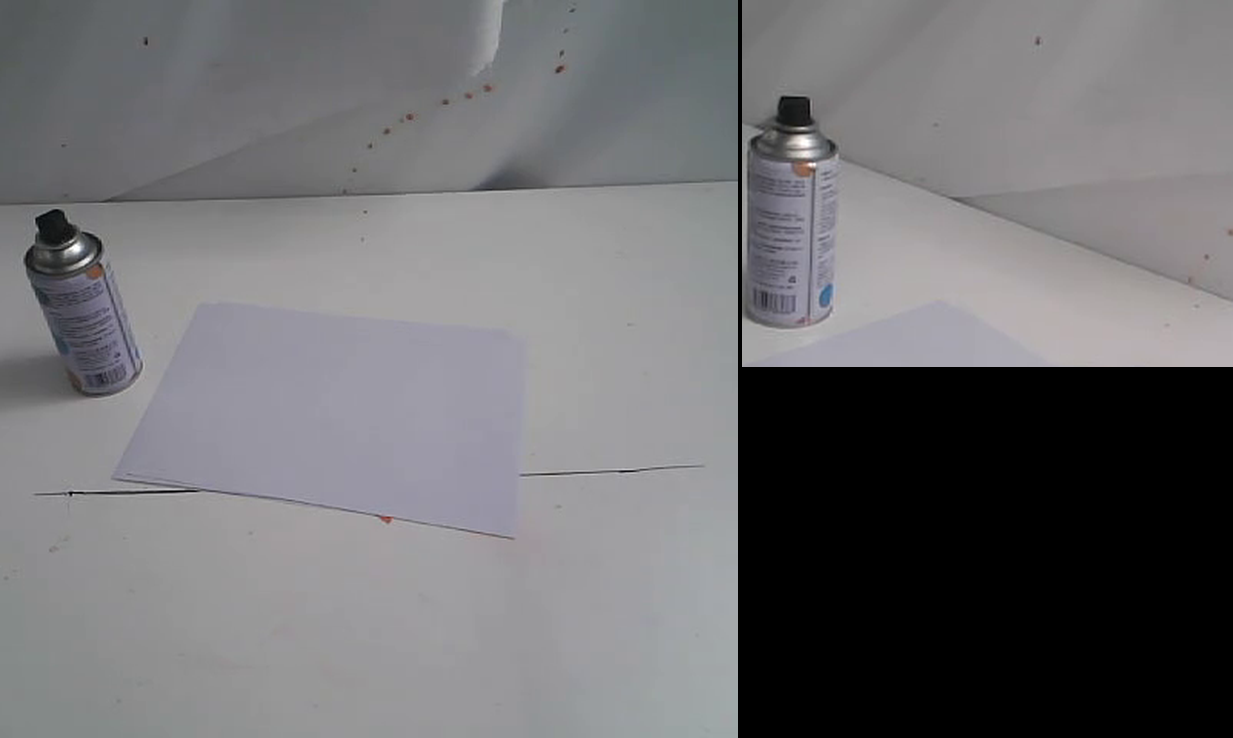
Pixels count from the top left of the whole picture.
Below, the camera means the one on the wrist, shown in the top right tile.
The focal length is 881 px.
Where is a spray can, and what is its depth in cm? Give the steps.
Pixel: (791, 232)
Endpoints: (791, 328), (794, 95)
Apparent span = √((794 - 791)² + (328 - 95)²) = 233 px
True span ≈ 16.6 cm
Distance from the camera = focal length · true span / apparent span = 881 · 16.6 / 233 = 62.8 cm
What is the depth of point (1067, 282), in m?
0.77
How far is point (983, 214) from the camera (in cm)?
88.0
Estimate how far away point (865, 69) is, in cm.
89.5
